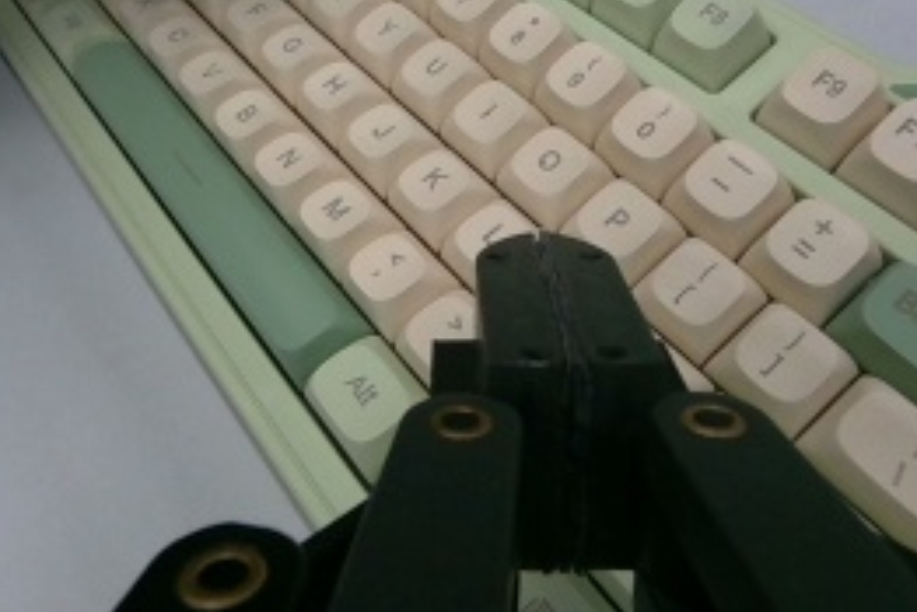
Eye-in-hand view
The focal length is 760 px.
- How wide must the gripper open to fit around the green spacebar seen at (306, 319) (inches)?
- I'd put it at 0.6 inches.
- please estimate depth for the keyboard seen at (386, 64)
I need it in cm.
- Looks like 17.6 centimetres.
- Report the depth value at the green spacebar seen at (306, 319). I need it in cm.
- It's about 14.6 centimetres away.
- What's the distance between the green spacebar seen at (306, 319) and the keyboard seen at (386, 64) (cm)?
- I get 6.5 centimetres.
